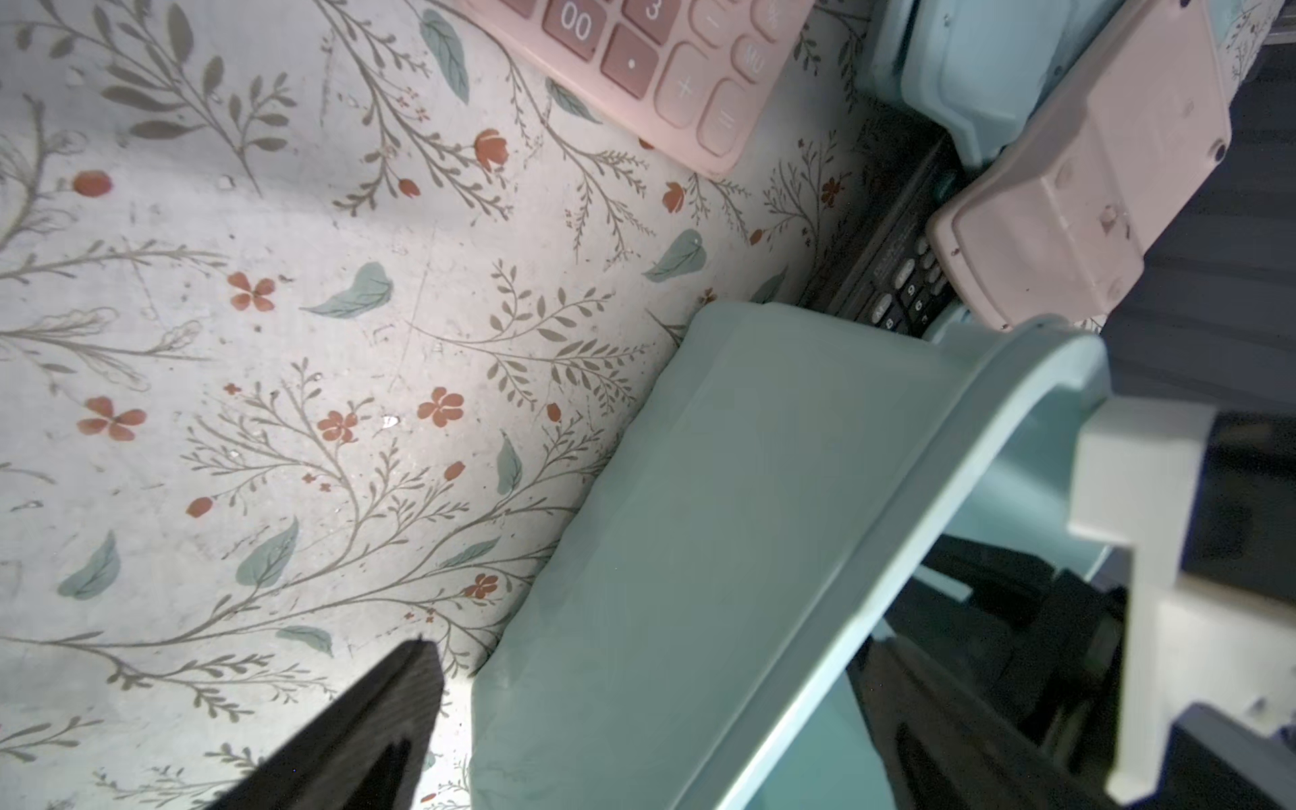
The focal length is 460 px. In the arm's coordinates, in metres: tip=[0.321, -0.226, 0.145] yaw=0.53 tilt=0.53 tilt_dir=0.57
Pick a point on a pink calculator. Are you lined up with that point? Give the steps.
Pink calculator: pixel (672, 65)
Going straight down, the gripper lands at: (493, 408)
Gap right in the picture ≈ 0.074 m
Gap up in the picture ≈ 0.118 m
Picture right, in the arm's axes = (cos(yaw), sin(yaw)) = (cos(0.53), sin(0.53)) = (0.863, 0.506)
Picture up, in the arm's axes = (-sin(yaw), cos(yaw)) = (-0.506, 0.863)
Move = gap right · picture right + gap up · picture up = 0.074 · (0.863, 0.506) + 0.118 · (-0.506, 0.863) = (0.004, 0.139) m
New position = tip + move = (0.321, -0.226) + (0.004, 0.139) = (0.325, -0.087) m
Length of the move = √(0.004² + 0.139²) = 0.139 m
Lined up (within 0.02 m)? 0.139 ≥ 0.02, so no
